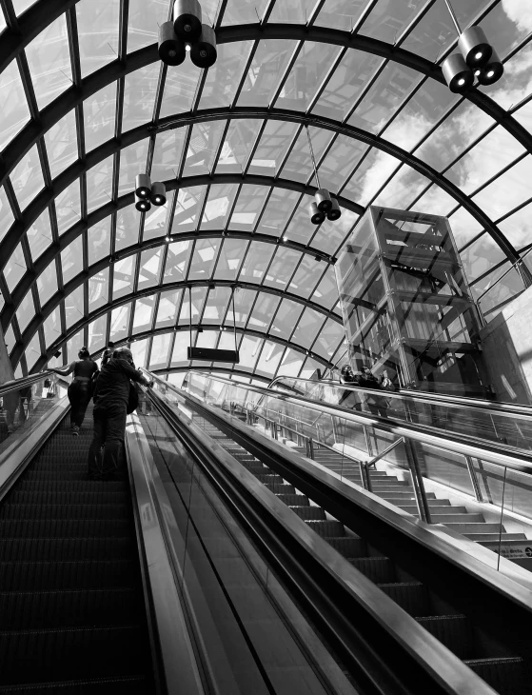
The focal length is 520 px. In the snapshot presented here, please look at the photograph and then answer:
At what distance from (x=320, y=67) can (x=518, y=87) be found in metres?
6.56

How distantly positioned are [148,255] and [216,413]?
20066 millimetres

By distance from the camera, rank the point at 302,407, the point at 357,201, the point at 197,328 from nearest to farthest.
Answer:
1. the point at 302,407
2. the point at 357,201
3. the point at 197,328

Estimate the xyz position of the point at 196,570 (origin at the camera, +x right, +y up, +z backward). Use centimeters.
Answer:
(-36, -116, -268)

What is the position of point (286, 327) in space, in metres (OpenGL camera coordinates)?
(1.24, 1.15, -30.55)

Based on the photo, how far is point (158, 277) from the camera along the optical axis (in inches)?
1006

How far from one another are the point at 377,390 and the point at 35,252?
14.9 m

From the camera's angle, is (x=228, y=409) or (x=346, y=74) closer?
(x=228, y=409)

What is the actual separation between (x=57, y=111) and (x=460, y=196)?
49.7 ft

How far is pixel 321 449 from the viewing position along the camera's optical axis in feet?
21.9

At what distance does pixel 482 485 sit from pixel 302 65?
17.4 m

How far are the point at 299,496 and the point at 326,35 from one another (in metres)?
15.3

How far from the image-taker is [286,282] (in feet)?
91.7

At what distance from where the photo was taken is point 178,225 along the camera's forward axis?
23.0m

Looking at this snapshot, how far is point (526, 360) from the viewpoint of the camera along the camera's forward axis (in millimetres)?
12484

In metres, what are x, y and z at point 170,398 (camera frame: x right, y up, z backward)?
(-1.49, -0.80, -8.09)

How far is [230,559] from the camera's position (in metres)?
2.30

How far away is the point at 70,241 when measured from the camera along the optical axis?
64.2 ft

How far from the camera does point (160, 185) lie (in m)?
15.8

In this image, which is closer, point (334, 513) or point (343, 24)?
point (334, 513)

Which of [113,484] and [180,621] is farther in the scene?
[113,484]

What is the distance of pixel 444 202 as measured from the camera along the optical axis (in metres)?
21.8

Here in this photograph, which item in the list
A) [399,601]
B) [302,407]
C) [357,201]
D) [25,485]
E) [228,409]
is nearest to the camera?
[399,601]
